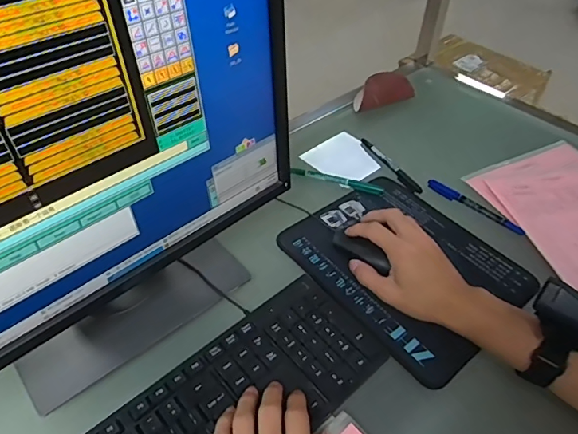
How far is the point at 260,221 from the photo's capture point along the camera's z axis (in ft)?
1.941

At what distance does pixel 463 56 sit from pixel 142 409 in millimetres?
1620

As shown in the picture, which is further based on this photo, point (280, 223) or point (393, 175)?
point (393, 175)

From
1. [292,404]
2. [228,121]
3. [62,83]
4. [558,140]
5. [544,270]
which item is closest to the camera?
[62,83]

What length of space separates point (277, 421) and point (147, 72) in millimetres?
287

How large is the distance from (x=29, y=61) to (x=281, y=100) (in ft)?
0.758

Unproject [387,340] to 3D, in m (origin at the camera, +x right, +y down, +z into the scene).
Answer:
(0.103, 0.129, 0.474)

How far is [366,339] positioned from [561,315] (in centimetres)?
17.8

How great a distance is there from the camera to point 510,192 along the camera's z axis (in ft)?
2.097

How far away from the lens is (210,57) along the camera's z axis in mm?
372

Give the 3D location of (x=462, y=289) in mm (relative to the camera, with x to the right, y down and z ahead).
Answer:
(180, 75, 469)

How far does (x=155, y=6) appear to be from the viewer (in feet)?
1.050

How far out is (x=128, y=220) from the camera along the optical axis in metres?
0.391

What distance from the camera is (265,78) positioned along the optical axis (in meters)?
0.429

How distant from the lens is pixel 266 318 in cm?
46.5

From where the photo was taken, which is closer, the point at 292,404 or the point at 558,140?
the point at 292,404

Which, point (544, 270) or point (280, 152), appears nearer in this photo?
point (280, 152)

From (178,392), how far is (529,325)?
1.105 ft

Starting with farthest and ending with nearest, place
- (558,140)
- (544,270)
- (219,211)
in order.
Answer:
(558,140) > (544,270) > (219,211)

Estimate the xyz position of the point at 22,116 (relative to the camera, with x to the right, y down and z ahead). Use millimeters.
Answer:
(-172, -65, 293)

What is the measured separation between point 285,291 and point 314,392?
0.113 m

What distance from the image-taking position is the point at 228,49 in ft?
1.252

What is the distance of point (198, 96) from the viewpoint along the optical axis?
0.382 meters
